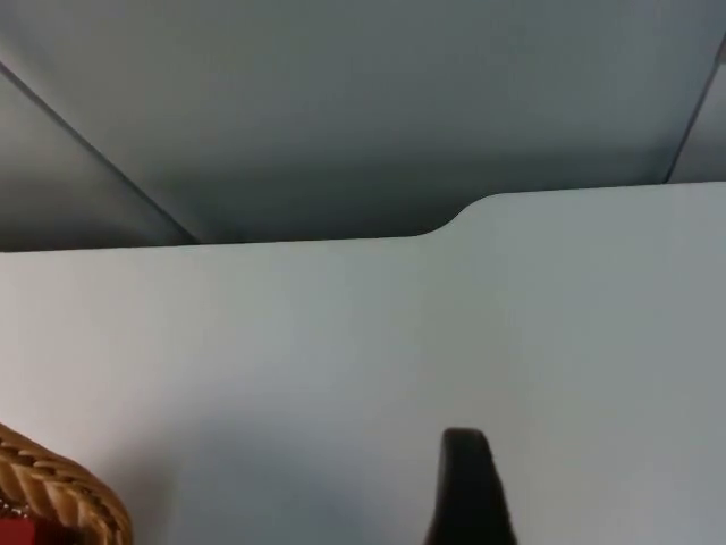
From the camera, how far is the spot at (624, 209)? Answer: 46.9 centimetres
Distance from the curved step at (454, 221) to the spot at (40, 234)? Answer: 41.6 centimetres
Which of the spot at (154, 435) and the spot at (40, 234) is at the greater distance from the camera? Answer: the spot at (40, 234)
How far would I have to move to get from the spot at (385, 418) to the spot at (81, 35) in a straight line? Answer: 29.4 centimetres
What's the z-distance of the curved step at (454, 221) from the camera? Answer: 49.3 centimetres
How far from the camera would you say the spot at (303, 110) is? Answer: 45.3 centimetres
